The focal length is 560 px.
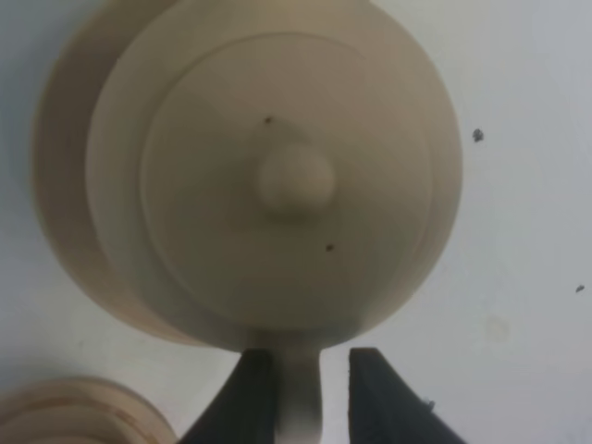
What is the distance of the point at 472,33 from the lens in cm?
18.6

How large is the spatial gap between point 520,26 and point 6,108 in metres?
0.163

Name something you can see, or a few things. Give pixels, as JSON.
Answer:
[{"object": "brown teapot", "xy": [296, 180]}]

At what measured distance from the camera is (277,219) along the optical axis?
14.0 cm

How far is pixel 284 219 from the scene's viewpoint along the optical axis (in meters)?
0.140

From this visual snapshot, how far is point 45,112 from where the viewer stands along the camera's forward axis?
16.1cm

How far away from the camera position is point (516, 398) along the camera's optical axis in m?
0.211

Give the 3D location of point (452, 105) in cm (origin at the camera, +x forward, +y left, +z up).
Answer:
(18.5, -5.0, 3.9)

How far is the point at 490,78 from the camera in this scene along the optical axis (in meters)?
0.190

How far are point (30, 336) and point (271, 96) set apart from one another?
0.104 meters

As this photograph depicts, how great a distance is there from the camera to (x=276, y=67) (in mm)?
137

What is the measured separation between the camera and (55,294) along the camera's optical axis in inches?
6.69

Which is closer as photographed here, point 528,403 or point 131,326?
point 131,326

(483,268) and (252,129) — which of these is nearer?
(252,129)

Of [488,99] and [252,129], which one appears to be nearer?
[252,129]

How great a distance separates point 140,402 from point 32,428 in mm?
31

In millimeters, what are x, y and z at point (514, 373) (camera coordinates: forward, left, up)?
(209, -79, -54)

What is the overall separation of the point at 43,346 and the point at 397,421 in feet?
0.396
